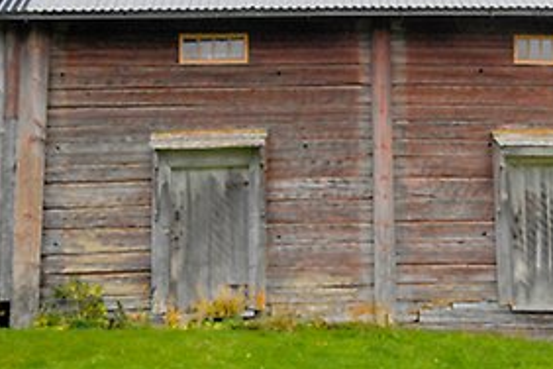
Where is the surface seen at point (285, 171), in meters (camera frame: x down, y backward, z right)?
(-0.19, -12.38, 0.14)

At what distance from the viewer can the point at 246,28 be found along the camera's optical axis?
492 inches

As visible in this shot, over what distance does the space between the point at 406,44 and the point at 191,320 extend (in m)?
5.12

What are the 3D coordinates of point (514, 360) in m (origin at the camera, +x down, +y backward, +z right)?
(2.20, -10.32, 2.99)

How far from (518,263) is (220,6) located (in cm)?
570

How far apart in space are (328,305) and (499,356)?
272 cm

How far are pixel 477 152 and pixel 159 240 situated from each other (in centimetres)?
481

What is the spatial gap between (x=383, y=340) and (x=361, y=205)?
2111 millimetres

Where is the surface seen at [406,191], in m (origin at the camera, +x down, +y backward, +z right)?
(0.10, -12.19, 1.92)

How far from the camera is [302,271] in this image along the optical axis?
12.3 m

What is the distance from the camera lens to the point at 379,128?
1220 centimetres

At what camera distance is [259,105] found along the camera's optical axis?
12459 mm

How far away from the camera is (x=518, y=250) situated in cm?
1198

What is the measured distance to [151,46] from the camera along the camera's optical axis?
12.6m

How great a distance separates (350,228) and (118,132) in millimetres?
3676

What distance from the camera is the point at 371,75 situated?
40.4 ft

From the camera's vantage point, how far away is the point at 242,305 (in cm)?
1219

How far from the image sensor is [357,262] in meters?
12.2
